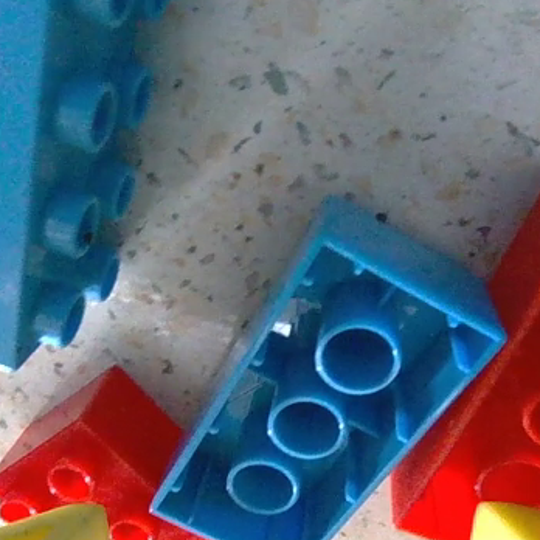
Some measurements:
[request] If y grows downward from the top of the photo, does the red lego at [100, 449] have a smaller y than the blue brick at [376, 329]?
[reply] No.
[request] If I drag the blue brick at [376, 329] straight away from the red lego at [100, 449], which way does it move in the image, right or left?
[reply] Right.
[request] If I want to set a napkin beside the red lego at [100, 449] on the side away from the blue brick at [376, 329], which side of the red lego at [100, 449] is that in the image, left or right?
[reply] Left.
